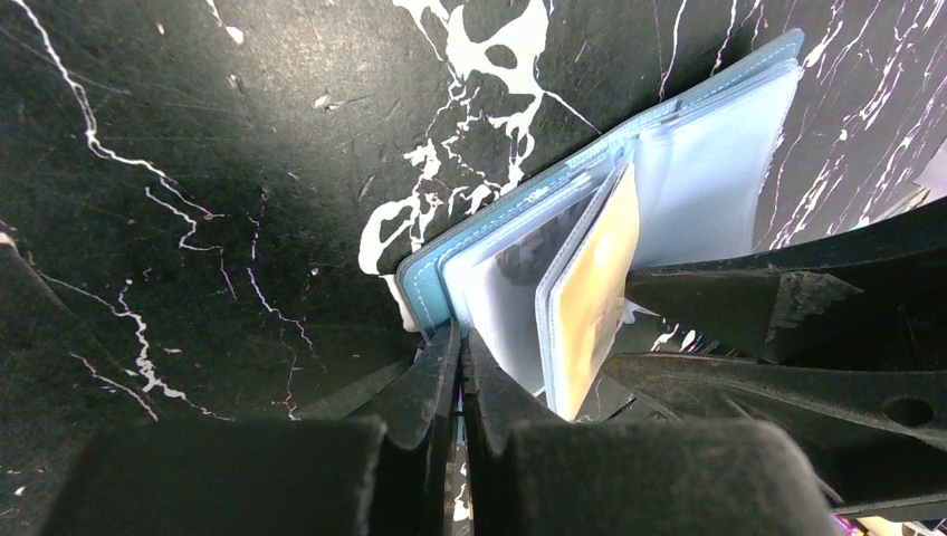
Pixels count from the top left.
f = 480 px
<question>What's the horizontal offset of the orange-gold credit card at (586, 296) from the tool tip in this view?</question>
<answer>right 4 centimeters</answer>
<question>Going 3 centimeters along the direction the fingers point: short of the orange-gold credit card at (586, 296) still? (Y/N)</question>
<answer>N</answer>
